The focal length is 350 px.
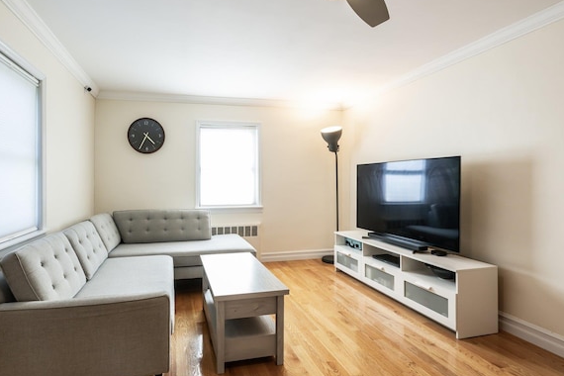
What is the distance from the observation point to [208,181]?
16.3 ft

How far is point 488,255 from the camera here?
287 cm

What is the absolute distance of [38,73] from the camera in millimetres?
2675

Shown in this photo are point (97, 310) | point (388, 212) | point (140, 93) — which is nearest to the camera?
point (97, 310)

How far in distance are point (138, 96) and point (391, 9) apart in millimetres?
3447

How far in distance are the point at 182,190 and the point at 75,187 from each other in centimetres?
138

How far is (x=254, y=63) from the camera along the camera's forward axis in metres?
3.47

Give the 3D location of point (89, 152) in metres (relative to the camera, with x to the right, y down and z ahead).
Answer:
(-2.32, -0.42, 4.27)

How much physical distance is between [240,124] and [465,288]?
3.55 m

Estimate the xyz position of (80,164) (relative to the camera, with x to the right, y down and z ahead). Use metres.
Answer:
(-2.19, -0.25, 3.85)

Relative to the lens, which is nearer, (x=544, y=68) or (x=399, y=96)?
(x=544, y=68)

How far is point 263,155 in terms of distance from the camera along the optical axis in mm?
5070

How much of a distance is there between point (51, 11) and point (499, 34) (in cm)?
330

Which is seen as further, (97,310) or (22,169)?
(22,169)

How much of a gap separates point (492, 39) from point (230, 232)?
3.66 m

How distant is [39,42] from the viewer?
8.86 ft

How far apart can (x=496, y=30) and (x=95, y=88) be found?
4221 millimetres

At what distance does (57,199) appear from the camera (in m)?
3.11

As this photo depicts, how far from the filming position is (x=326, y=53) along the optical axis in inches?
126

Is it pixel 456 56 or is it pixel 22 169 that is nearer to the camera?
pixel 22 169

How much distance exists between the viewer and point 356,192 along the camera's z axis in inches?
179

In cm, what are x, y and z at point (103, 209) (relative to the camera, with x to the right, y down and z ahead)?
(-230, 28, 455)

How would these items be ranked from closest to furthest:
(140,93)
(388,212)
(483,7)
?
(483,7) → (388,212) → (140,93)
